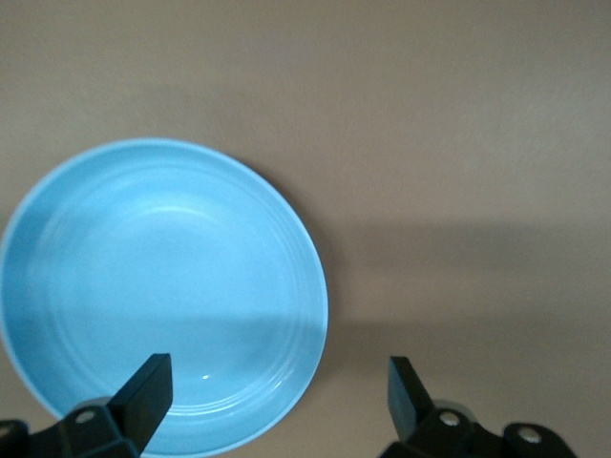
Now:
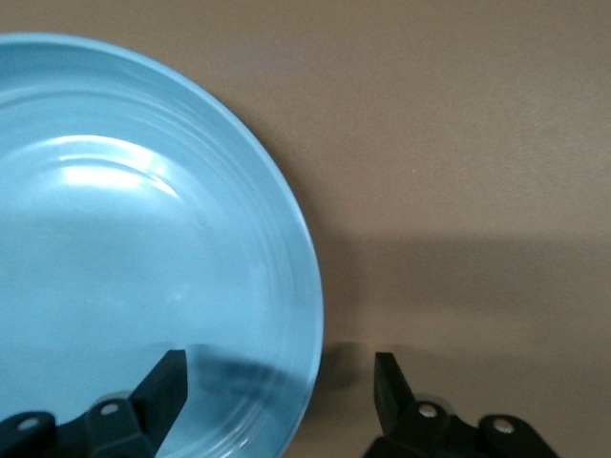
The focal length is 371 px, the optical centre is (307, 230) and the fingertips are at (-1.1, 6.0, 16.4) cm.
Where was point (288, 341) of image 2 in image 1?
[306, 301]
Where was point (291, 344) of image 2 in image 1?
[308, 303]
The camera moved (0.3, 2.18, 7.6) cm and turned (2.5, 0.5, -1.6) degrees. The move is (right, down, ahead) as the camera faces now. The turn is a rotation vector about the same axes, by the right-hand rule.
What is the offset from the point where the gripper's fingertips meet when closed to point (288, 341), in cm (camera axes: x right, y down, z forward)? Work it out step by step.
Match in image 1: (306, 301)
Lens distortion: too large to triangulate
Estimated depth ≈ 14.9 cm
Right of the camera = (x - centre x) · depth / focal length = (288 - 307) · 14.9 / 371 = -0.8 cm
Down from the camera = (y - centre y) · depth / focal length = (341 - 230) · 14.9 / 371 = 4.5 cm
Offset = (right, down, depth) - fingertips = (-0.8, 4.5, 14.9) - (-1.1, 6.0, 16.4) = (0.3, -1.5, -1.5) cm
Between the fingers? maybe
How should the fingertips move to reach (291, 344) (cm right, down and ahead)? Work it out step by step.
Match in image 1: (308, 303)
Lens distortion: too large to triangulate
Estimated depth ≈ 14.9 cm
Right of the camera = (x - centre x) · depth / focal length = (291 - 307) · 14.9 / 371 = -0.6 cm
Down from the camera = (y - centre y) · depth / focal length = (344 - 230) · 14.9 / 371 = 4.6 cm
Offset = (right, down, depth) - fingertips = (-0.6, 4.6, 14.9) - (-1.1, 6.0, 16.4) = (0.5, -1.4, -1.5) cm
Between the fingers? maybe
